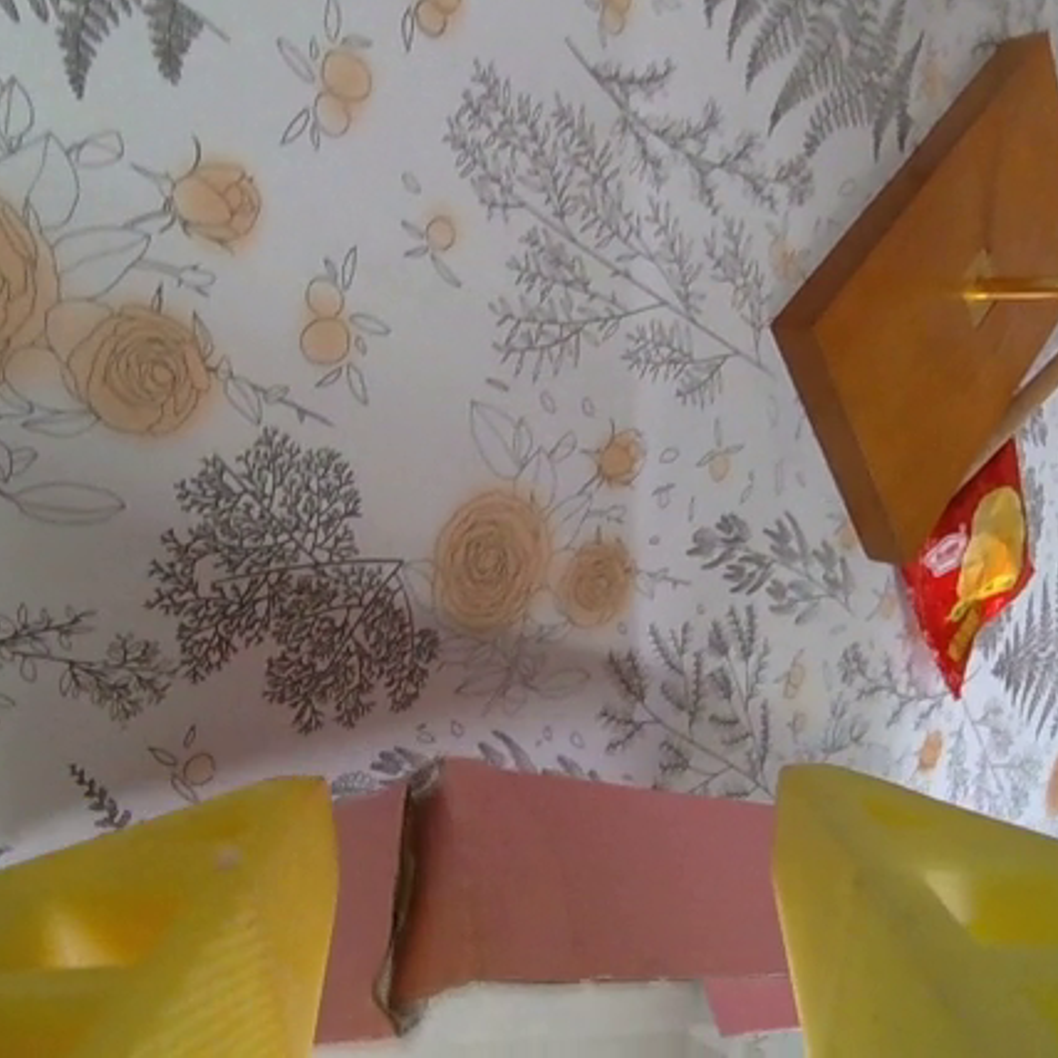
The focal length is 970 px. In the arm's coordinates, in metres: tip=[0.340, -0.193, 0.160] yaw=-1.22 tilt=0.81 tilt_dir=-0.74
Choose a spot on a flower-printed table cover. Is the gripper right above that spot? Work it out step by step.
Flower-printed table cover: pixel (273, 263)
Where the gripper would land: (86, 585)
Error right in the image: about 0.044 m
Error up in the image: about 0.067 m
Image right, in the arm's axes = (cos(yaw), sin(yaw)) = (cos(-1.22), sin(-1.22)) = (0.344, -0.939)
Image up, in the arm's axes = (-sin(yaw), cos(yaw)) = (0.939, 0.344)
Move = error right * image right + error up * image up = 0.044 * (0.344, -0.939) + 0.067 * (0.939, 0.344) = (0.078, -0.018) m
Target = tip + move = (0.340, -0.193) + (0.078, -0.018) = (0.418, -0.211) m
Distance to move = sqrt(0.078^2 + (-0.018)^2) = 0.080 m
Lined up (within 0.02 m)? 0.080 >= 0.02, so no
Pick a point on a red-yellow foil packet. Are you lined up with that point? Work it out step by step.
Red-yellow foil packet: pixel (967, 573)
Where the gripper would land: (86, 585)
Error right in the image: about 0.356 m
Error up in the image: about -0.052 m
Image right, in the arm's axes = (cos(yaw), sin(yaw)) = (cos(-1.22), sin(-1.22)) = (0.344, -0.939)
Image up, in the arm's axes = (-sin(yaw), cos(yaw)) = (0.939, 0.344)
Move = error right * image right + error up * image up = 0.356 * (0.344, -0.939) + (-0.052) * (0.939, 0.344) = (0.074, -0.352) m
Target = tip + move = (0.340, -0.193) + (0.074, -0.352) = (0.414, -0.545) m
Distance to move = sqrt(0.074^2 + (-0.352)^2) = 0.360 m
Lined up (within 0.02 m)? 0.360 >= 0.02, so no
